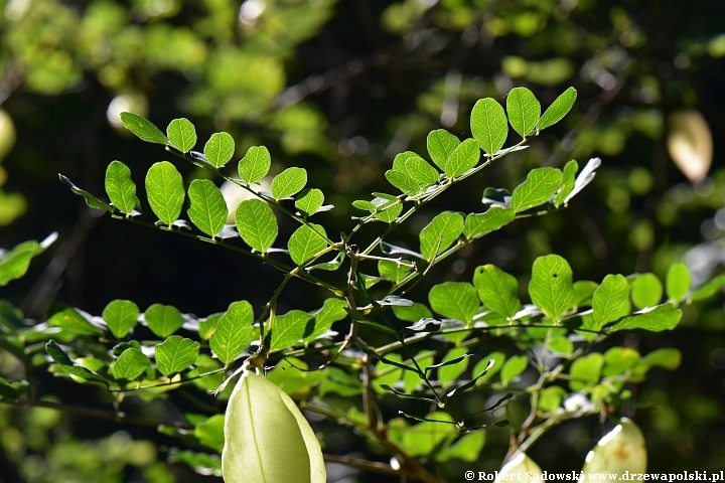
<question>Could you figure out which of the sunlit leaf located at (552, 286) and the seed pod located at (690, 144) is farther away?</question>
<answer>seed pod</answer>
<question>Checking: how far is the green leaf located at (651, 320) from my camera right now (centimetres)? A rough figure will do. Number only.</question>
<answer>40</answer>
<question>Please report the distance between the lens and the point at (587, 373). I need it in centimetres. A rough figure will do. Number only.</question>
<answer>49</answer>
<question>What is the distance between the camera and the point at (97, 121) (centimetres)? A rough figure will do. Number only.</question>
<answer>104</answer>
<question>Looking at this photo, what's the depth of the point at (22, 8) (centimetres)? A rough figure will do. Number only.</question>
<answer>100</answer>
<question>Give me the range from the camera to the point at (89, 77). I need it in centimetres. A rough figure will do. Number only.</question>
<answer>106</answer>
<question>Straight-line distance, the sunlit leaf located at (552, 286) to the green leaf located at (651, 320) (centimetres)? A rough figure will do. Number only.</question>
<answer>3</answer>
